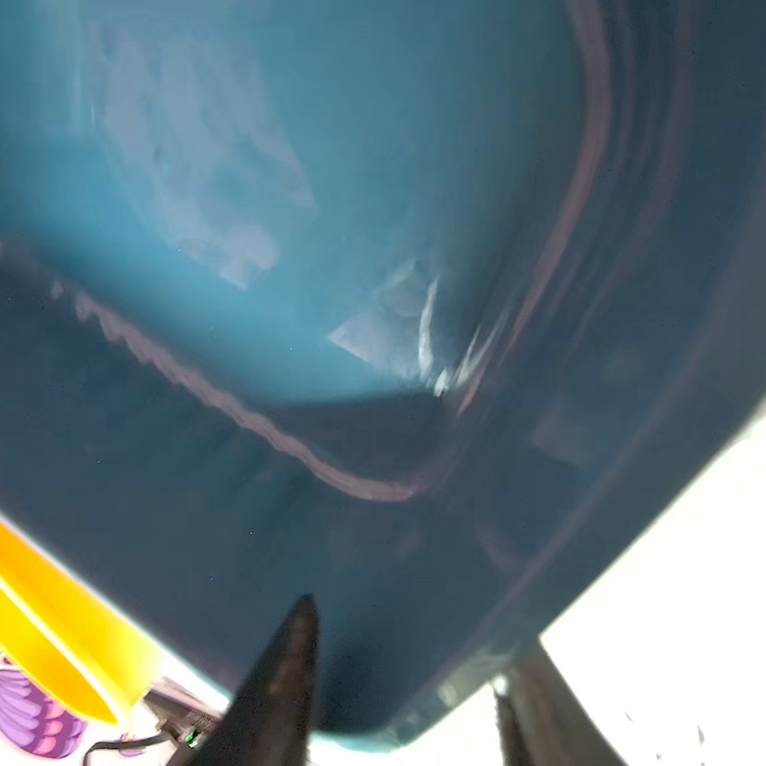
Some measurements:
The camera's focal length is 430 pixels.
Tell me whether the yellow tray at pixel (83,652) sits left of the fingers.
yep
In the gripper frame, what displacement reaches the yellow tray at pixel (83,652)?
left: 5.2 inches, down: 3.3 inches and forward: 1.8 inches
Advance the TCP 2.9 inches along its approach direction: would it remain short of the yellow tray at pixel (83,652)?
nope
